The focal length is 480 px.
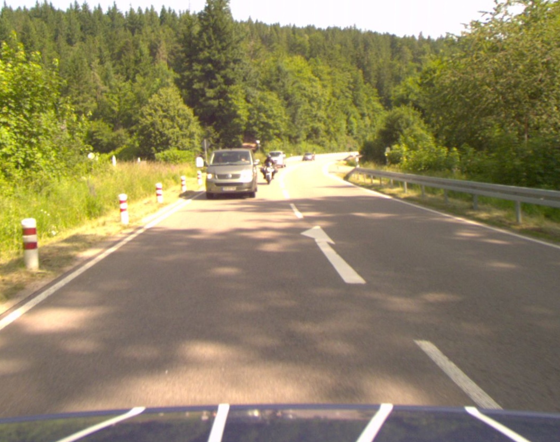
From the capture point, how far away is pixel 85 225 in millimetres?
12991

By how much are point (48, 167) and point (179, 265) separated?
11069 millimetres

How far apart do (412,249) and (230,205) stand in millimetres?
8832

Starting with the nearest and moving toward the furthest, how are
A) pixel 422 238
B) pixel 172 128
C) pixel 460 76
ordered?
1. pixel 422 238
2. pixel 460 76
3. pixel 172 128

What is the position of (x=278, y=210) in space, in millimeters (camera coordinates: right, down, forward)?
(-138, -352, 14837)

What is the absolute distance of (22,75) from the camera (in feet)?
44.9

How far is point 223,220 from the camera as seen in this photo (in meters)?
12.8

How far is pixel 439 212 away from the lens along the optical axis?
46.3ft

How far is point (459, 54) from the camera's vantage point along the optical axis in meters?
37.2

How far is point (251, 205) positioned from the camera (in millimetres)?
16225

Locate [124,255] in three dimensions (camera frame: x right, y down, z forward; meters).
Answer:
(-2.85, 0.60, 8.50)

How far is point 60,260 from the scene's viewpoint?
25.4ft

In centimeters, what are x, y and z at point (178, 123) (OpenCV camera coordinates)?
(-1486, -1404, 6681)

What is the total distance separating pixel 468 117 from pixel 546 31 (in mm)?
8300

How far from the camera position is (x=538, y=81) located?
37.8 metres

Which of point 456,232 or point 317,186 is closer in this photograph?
point 456,232

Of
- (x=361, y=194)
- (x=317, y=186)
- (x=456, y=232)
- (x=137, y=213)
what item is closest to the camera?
(x=456, y=232)

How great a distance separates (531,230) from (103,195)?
498 inches

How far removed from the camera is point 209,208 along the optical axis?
15897 mm

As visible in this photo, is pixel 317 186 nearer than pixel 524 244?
No

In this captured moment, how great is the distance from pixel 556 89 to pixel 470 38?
9.49 metres

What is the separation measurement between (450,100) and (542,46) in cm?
733

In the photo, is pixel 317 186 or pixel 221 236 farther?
pixel 317 186
